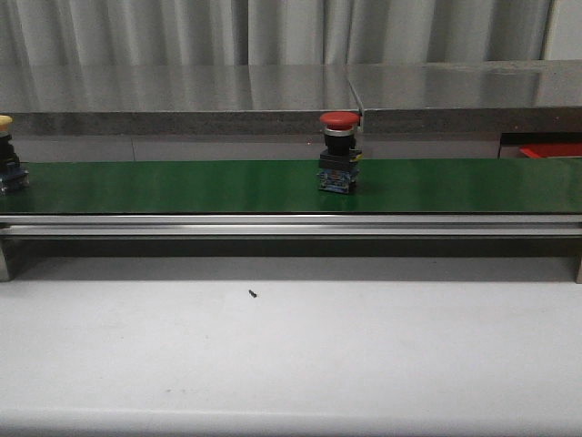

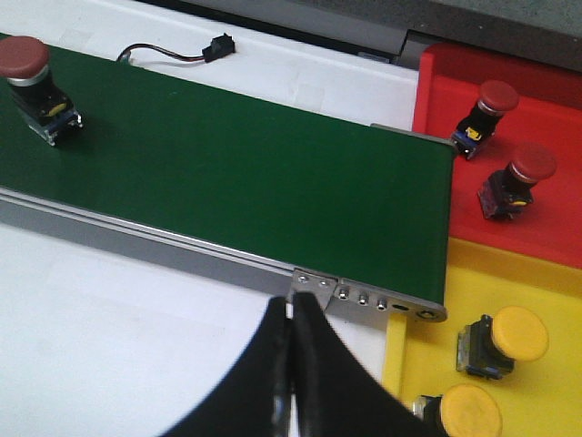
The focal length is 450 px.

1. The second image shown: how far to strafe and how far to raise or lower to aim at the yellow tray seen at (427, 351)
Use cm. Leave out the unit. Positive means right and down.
[11.0, 16.8]
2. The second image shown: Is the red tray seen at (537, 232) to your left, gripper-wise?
No.
